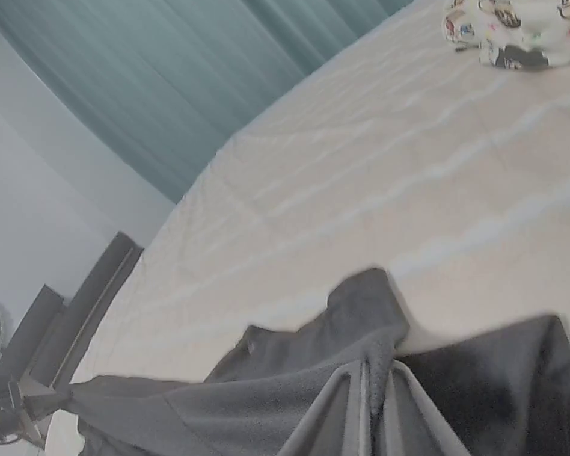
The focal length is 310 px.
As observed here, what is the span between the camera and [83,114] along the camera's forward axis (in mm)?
2198

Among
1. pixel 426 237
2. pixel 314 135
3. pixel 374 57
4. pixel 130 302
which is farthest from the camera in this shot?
pixel 130 302

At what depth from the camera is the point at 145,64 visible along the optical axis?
1.756 meters

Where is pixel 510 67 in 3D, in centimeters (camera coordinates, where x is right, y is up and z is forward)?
(19.1, 14.1, 20.4)

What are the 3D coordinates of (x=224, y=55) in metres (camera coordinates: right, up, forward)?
(-0.363, 0.920, 1.575)

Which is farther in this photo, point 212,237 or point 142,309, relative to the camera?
point 142,309

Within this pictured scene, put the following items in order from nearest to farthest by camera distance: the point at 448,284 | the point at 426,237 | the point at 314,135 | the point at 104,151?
the point at 448,284 → the point at 426,237 → the point at 314,135 → the point at 104,151

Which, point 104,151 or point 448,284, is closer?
point 448,284

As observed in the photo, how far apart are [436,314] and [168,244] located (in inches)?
31.88

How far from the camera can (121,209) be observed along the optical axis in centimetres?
242.2

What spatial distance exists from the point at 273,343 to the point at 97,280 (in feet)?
7.668

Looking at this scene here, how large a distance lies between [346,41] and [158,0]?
105.4cm

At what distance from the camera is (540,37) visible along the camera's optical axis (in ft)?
0.543

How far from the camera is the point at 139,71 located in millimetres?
1802

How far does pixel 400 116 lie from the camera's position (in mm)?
312

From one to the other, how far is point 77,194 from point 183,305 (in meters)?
2.329

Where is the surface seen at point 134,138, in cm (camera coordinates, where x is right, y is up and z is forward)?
(-114.2, 64.1, 224.8)

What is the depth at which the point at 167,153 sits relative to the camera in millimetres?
2273

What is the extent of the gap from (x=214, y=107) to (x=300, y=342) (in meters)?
1.894

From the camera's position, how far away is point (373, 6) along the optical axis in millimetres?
1150

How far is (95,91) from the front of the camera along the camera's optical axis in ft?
6.566

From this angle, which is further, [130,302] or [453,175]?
[130,302]
